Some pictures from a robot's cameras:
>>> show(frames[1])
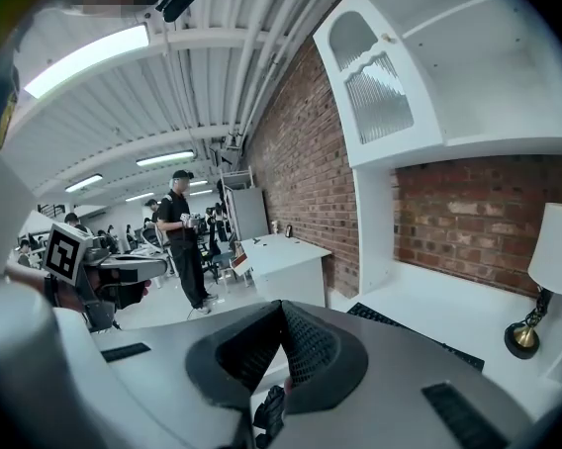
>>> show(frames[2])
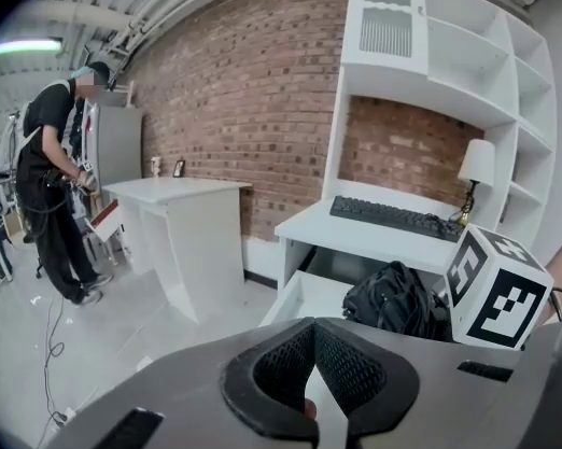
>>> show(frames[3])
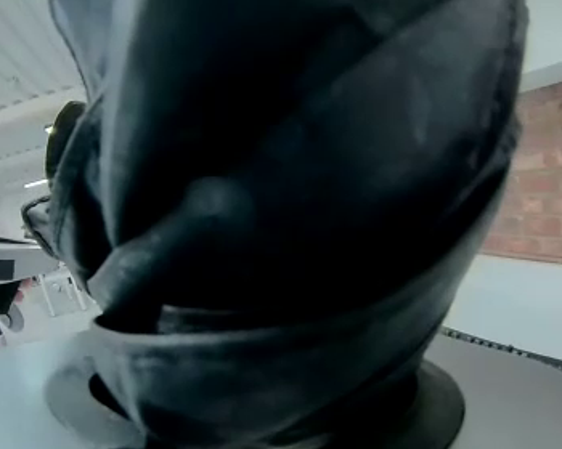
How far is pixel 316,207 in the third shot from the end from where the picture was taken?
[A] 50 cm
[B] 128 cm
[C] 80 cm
[B] 128 cm
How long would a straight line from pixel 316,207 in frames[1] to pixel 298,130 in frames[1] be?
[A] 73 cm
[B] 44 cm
[A] 73 cm
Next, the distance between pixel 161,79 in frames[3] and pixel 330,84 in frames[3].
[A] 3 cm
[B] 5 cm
[B] 5 cm
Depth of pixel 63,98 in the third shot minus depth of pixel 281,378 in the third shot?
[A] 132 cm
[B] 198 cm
[B] 198 cm
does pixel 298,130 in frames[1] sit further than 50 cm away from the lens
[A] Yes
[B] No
[A] Yes
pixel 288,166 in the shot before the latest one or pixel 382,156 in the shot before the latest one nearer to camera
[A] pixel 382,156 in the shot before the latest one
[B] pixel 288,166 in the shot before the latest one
[A] pixel 382,156 in the shot before the latest one
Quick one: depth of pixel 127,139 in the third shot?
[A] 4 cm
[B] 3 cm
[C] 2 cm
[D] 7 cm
[D] 7 cm
